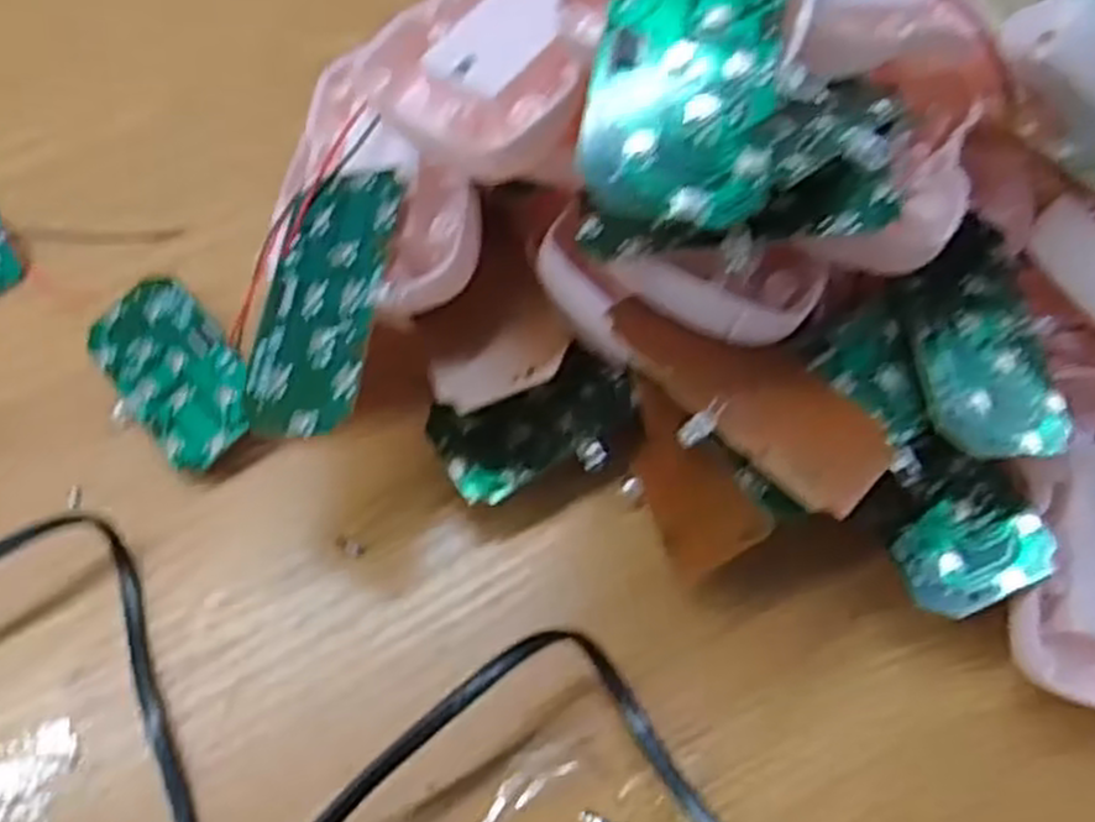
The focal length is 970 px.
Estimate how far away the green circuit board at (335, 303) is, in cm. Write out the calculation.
Opposite edges: (351, 172), (289, 438)
Physical span ≈ 7.1 cm
Span in the image = √((351 − 289)² + (438 − 172)²) = 273 px
Depth = focal length × physical span / span in the image = 970 × 7.1 / 273 = 25.2 cm
